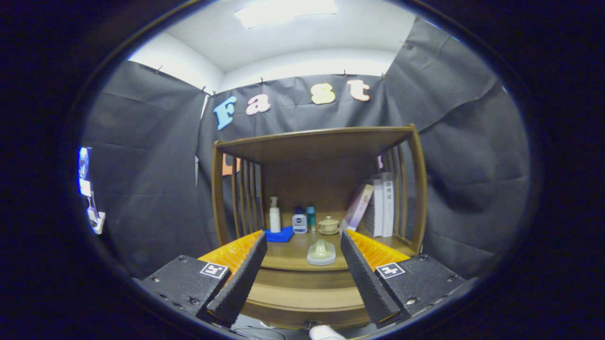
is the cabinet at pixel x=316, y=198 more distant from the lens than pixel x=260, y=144 yes
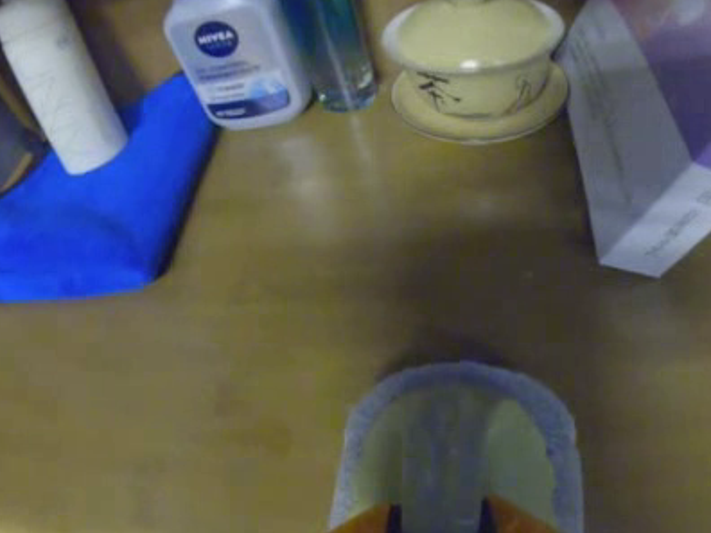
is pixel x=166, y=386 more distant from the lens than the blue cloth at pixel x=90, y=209 no
